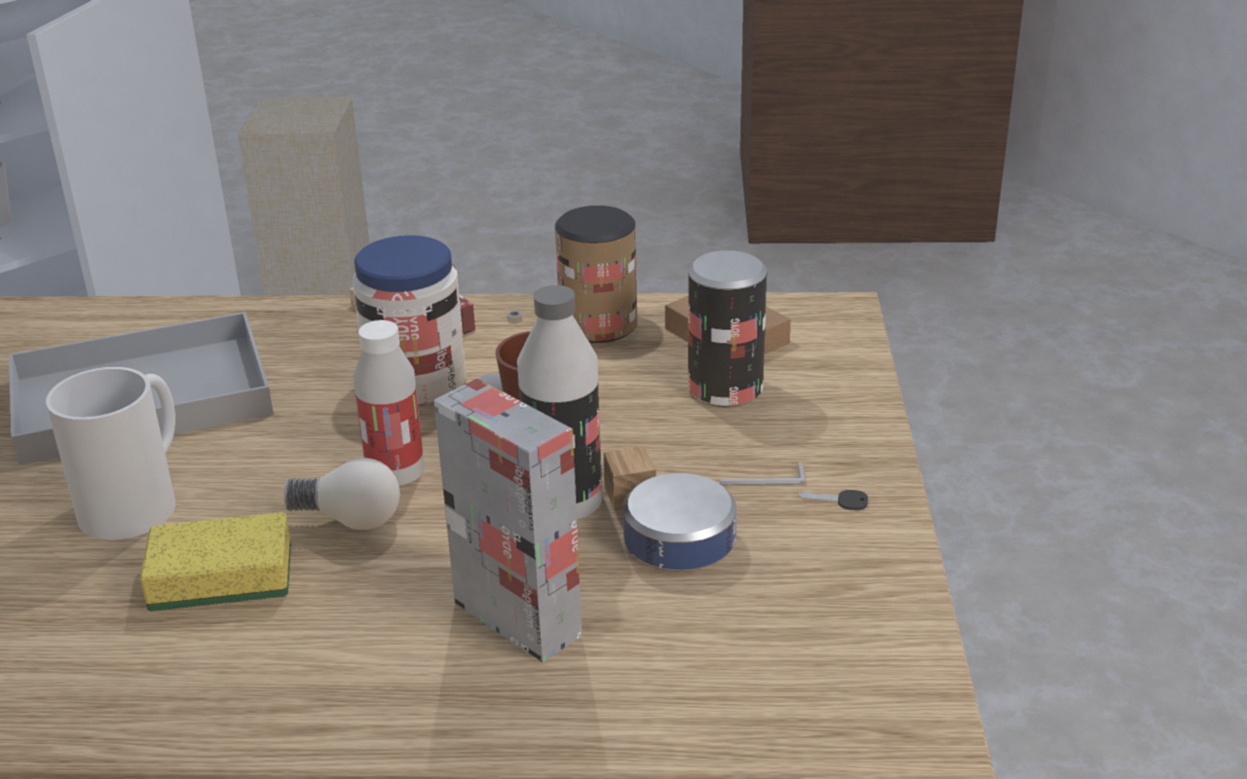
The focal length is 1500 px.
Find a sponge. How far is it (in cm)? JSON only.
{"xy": [216, 562], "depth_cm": 107.5}
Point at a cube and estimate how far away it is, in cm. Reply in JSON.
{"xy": [625, 472], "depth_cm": 115.4}
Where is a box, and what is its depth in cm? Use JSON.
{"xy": [510, 516], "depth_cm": 97.6}
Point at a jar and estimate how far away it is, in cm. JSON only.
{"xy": [417, 306], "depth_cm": 125.1}
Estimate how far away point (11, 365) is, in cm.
132.6
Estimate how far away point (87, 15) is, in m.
2.091
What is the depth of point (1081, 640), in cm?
242.8
